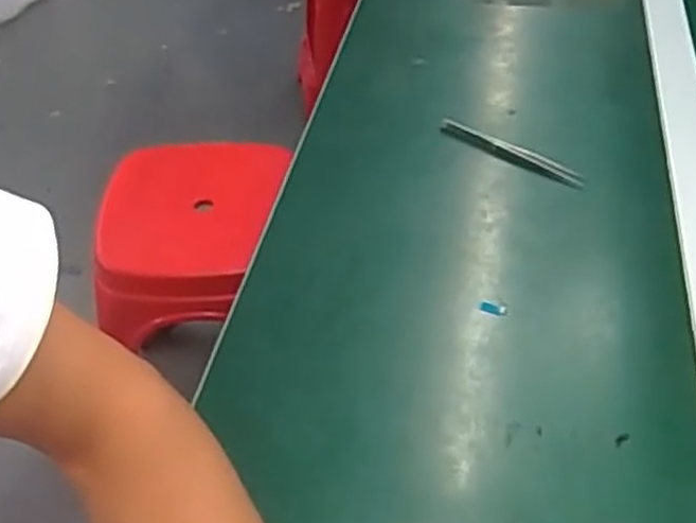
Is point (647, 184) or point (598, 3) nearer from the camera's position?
point (647, 184)

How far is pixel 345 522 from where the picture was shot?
435mm

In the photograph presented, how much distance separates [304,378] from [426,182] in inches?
8.10

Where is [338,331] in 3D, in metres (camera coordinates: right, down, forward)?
(-0.006, 0.044, 0.513)

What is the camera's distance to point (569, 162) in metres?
0.624

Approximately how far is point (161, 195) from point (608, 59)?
577 millimetres

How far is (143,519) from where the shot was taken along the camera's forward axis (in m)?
0.365

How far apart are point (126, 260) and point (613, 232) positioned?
1.989ft

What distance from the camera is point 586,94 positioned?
27.09 inches

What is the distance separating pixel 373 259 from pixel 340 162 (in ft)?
0.354

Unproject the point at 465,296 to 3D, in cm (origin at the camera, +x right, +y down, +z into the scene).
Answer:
(7.9, 2.3, 53.8)

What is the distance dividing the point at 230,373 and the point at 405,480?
12.9 cm

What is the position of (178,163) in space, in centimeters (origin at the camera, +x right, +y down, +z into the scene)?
(-22.3, -12.8, 106.3)

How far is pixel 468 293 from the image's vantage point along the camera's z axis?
1.769 ft

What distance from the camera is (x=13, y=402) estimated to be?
383 mm

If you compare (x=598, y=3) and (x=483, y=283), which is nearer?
(x=483, y=283)

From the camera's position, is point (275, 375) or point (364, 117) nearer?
point (275, 375)

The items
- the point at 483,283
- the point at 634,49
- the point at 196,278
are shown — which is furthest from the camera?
the point at 196,278

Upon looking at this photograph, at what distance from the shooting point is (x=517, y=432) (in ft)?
1.511

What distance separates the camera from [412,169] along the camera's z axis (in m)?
0.637

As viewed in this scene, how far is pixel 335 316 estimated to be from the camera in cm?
52.3

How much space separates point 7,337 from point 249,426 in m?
0.183

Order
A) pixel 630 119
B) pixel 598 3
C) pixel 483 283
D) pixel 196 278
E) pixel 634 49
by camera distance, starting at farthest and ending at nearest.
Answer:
1. pixel 196 278
2. pixel 598 3
3. pixel 634 49
4. pixel 630 119
5. pixel 483 283
